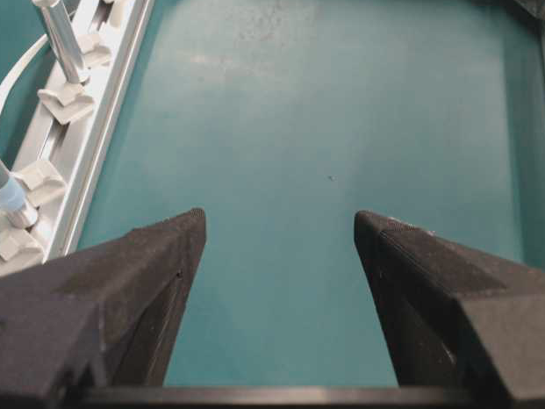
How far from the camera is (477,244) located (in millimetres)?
279

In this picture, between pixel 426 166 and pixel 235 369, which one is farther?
pixel 426 166

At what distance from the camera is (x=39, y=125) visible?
10.27 inches

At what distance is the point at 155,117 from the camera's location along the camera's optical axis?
0.993 feet

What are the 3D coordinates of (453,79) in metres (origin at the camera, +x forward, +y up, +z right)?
(0.326, 0.073, 0.105)

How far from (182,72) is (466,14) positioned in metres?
0.182

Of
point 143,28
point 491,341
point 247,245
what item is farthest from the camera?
point 143,28

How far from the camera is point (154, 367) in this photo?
12.3 centimetres

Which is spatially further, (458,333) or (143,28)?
(143,28)

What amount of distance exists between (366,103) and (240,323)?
0.143 m

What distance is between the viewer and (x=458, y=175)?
296mm

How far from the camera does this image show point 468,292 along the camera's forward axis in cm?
9.4

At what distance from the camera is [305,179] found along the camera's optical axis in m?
0.290

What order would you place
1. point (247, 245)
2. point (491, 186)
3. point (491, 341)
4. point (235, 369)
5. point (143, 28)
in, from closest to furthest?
point (491, 341) < point (235, 369) < point (247, 245) < point (491, 186) < point (143, 28)

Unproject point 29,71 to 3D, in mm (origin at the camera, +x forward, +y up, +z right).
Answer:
(312, 75, -137)

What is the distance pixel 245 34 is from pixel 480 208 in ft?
0.549

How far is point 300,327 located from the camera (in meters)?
0.255

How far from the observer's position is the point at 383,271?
136 mm

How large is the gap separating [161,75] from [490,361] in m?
0.271

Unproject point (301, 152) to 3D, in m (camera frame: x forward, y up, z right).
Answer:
(0.298, 0.028, 0.015)

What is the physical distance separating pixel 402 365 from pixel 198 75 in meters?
0.233

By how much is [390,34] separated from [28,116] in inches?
8.45

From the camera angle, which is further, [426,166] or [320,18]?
[320,18]
